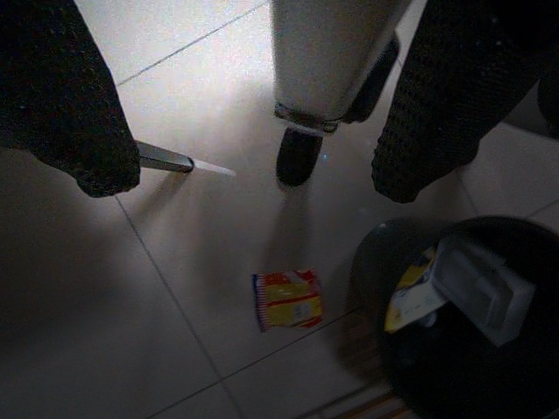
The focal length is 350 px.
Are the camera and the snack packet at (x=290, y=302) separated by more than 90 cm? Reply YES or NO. NO
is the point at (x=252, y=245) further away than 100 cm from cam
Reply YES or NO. NO
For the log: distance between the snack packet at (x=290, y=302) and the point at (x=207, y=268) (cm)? 15.5
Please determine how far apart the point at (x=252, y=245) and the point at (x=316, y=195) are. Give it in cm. 14.1
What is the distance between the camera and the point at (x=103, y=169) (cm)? 8.4
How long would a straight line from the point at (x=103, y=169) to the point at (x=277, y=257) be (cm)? 53.8
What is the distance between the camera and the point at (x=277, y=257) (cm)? 61.4
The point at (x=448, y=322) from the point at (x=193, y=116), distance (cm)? 55.4
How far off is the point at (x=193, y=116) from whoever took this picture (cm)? 60.5
